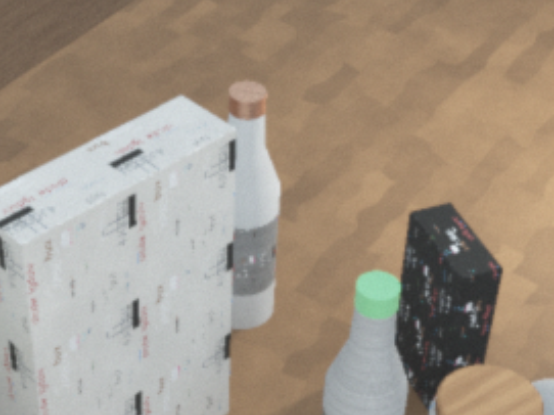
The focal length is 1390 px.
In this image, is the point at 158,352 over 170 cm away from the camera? no
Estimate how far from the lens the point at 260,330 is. approx. 123.3 cm
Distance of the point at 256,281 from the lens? approx. 120.2 cm
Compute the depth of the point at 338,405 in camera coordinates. approx. 97.8 cm
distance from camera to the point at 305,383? approx. 118.3 cm
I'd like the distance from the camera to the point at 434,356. approx. 112.8 cm
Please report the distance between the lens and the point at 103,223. approx. 91.5 cm
